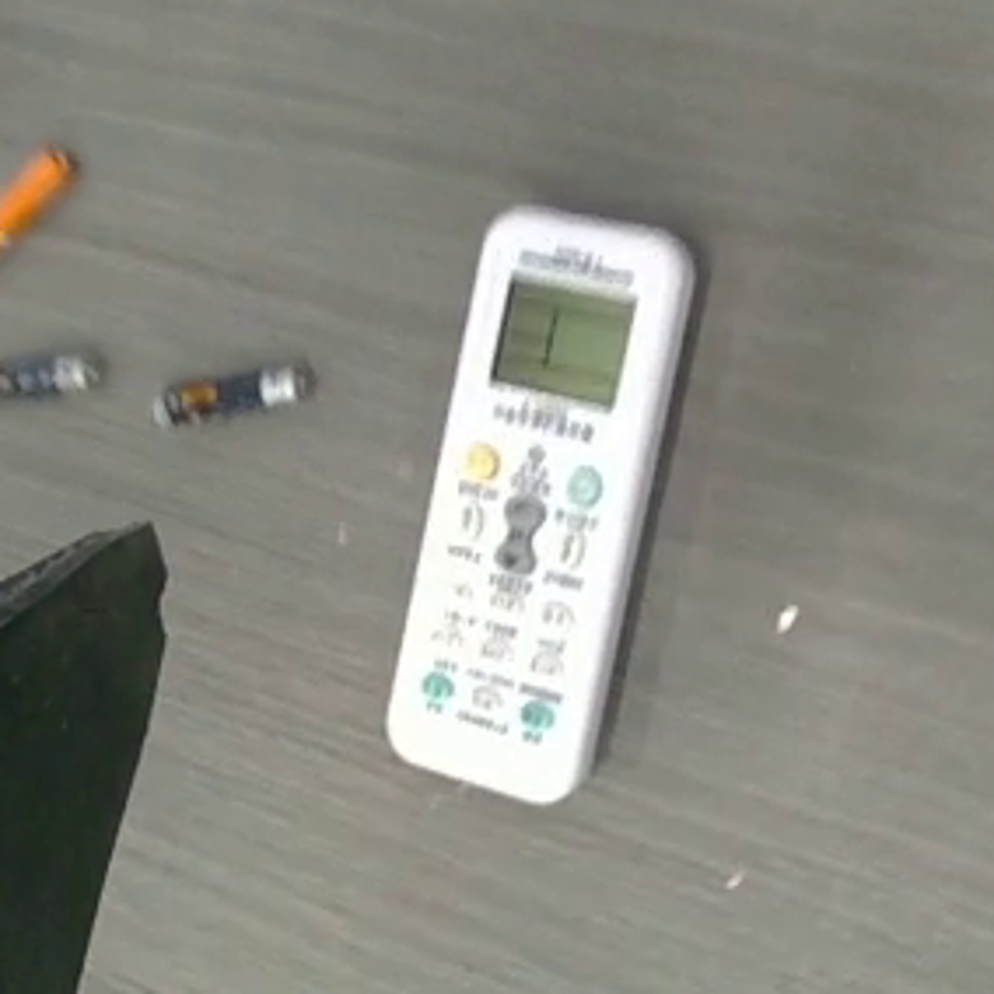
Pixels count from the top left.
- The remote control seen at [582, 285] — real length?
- Probably 130 millimetres.
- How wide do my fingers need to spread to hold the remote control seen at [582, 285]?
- Something like 50 millimetres.
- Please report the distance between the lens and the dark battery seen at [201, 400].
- 385 millimetres or so.
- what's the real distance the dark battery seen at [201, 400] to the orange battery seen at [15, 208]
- About 78 millimetres, straight-line.
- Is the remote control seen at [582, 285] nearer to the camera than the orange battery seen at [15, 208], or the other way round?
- Looks like the remote control.
